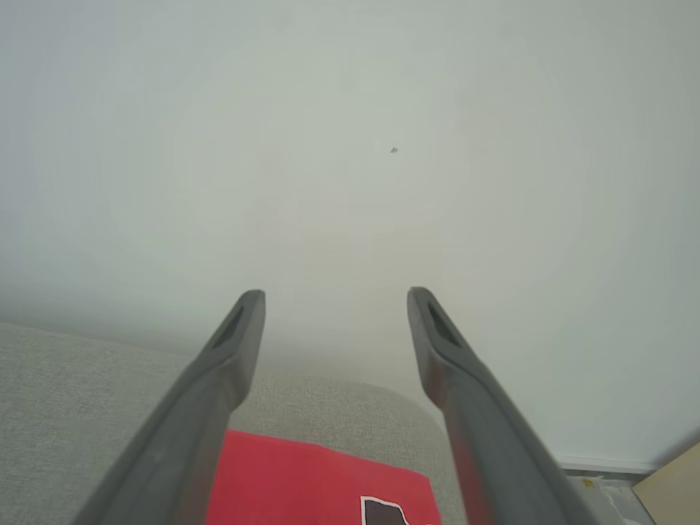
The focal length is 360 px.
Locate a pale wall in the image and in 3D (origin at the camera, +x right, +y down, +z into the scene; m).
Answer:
(349, 146), at (0.000, -0.112, 0.355)

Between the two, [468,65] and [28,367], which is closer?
[28,367]

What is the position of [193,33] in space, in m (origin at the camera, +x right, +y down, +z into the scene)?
(-0.128, -0.188, 0.302)

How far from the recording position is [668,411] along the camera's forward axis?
23.88 inches

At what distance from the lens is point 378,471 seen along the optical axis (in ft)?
0.830

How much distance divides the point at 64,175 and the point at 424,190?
35.4 cm

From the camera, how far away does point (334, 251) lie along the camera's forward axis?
40.4cm

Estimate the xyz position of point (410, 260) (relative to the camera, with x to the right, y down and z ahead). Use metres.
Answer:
(0.071, -0.002, 0.420)

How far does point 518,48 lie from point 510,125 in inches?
2.57

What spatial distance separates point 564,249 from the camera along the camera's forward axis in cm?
43.0

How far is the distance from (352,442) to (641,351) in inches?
19.62

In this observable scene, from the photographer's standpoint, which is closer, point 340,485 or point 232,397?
point 232,397

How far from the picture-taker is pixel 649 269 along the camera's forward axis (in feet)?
1.491

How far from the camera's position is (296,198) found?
0.374 meters

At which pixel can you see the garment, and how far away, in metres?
(311, 484), 0.220 metres

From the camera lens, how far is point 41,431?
21.6 cm

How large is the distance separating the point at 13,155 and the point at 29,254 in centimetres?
10.5

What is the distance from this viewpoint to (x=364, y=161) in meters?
0.363

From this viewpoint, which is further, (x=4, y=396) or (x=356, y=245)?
(x=356, y=245)
